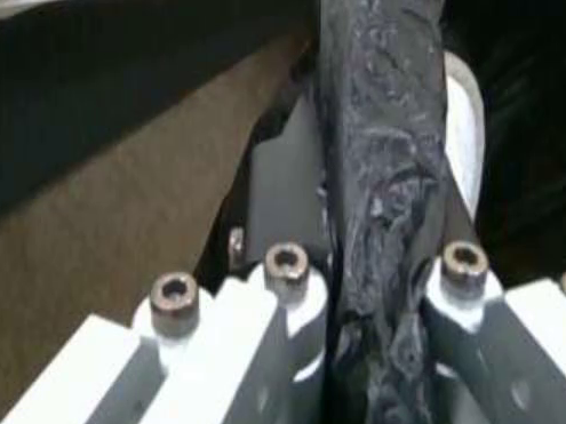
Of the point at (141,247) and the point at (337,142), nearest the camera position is the point at (337,142).
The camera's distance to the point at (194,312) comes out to 8.9 cm.
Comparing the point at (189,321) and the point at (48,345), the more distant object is the point at (48,345).
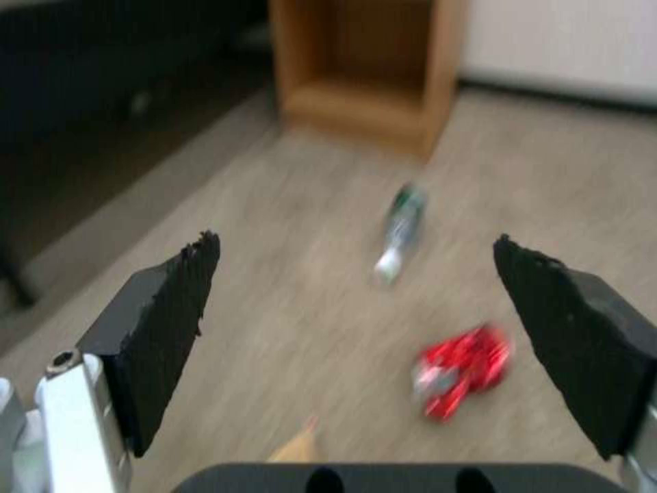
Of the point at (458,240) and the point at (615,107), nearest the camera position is the point at (458,240).
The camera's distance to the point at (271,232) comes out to 62.3 cm.
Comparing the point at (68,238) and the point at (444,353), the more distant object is the point at (68,238).
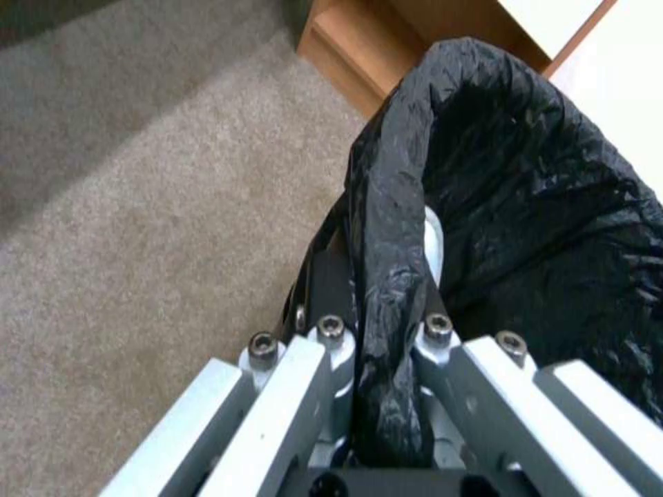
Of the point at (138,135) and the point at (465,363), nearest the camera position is the point at (465,363).
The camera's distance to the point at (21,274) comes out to 33.6 cm.
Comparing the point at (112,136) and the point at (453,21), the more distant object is the point at (453,21).
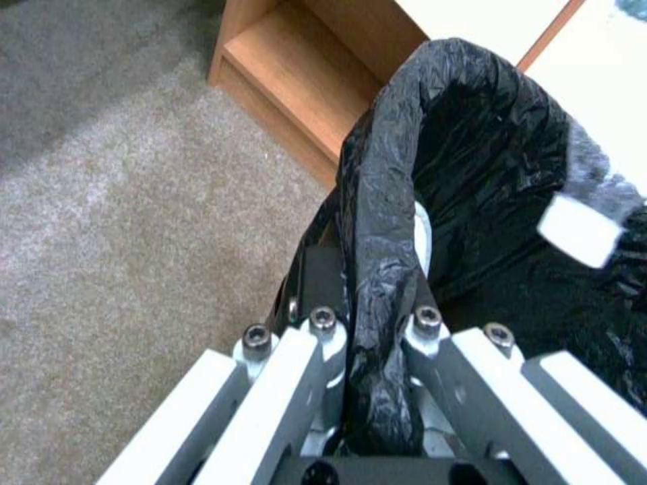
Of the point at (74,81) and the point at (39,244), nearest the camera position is the point at (39,244).
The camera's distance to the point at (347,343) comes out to 9.6 cm.
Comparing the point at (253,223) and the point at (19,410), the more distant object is the point at (253,223).
